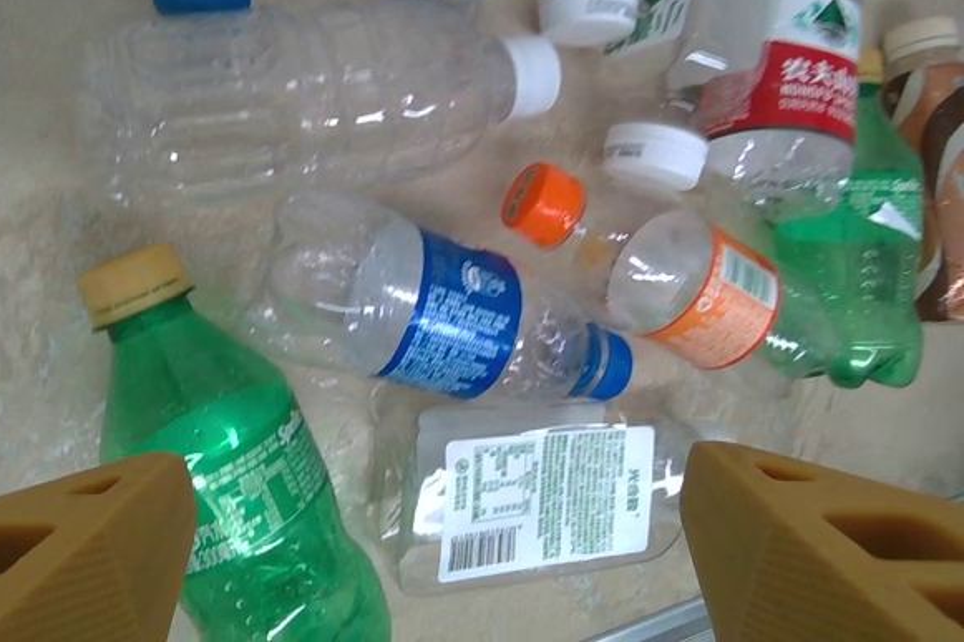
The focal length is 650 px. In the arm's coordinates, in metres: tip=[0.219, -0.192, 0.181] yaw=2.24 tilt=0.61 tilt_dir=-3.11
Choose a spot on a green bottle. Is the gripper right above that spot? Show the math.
Green bottle: at (858, 251)
Going straight down, the gripper lands at: (282, 353)
Offset right in the picture ≈ 0.257 m
Offset up in the picture ≈ 0.035 m
Picture right, in the arm's axes = (cos(yaw), sin(yaw)) = (cos(2.24), sin(2.24)) = (-0.620, 0.784)
Picture up, in the arm's axes = (-sin(yaw), cos(yaw)) = (-0.784, -0.620)
Move = offset right × picture right + offset up × picture up = 0.257 × (-0.620, 0.784) + 0.035 × (-0.784, -0.620) = (-0.187, 0.180) m
New position = tip + move = (0.219, -0.192) + (-0.187, 0.180) = (0.032, -0.012) m
Distance to move = √((-0.187)² + 0.180²) = 0.260 m
Lined up (within 0.02 m)? 0.260 ≥ 0.02, so no
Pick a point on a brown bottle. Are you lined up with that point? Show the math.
Brown bottle: at (925, 68)
Going straight down, the gripper lands at: (282, 353)
Offset right in the picture ≈ 0.341 m
Offset up in the picture ≈ 0.134 m
Picture right, in the arm's axes = (cos(yaw), sin(yaw)) = (cos(2.24), sin(2.24)) = (-0.620, 0.784)
Picture up, in the arm's axes = (-sin(yaw), cos(yaw)) = (-0.784, -0.620)
Move = offset right × picture right + offset up × picture up = 0.341 × (-0.620, 0.784) + 0.134 × (-0.784, -0.620) = (-0.316, 0.184) m
New position = tip + move = (0.219, -0.192) + (-0.316, 0.184) = (-0.097, -0.008) m
Distance to move = √((-0.316)² + 0.184²) = 0.366 m
Lined up (within 0.02 m)? 0.366 ≥ 0.02, so no
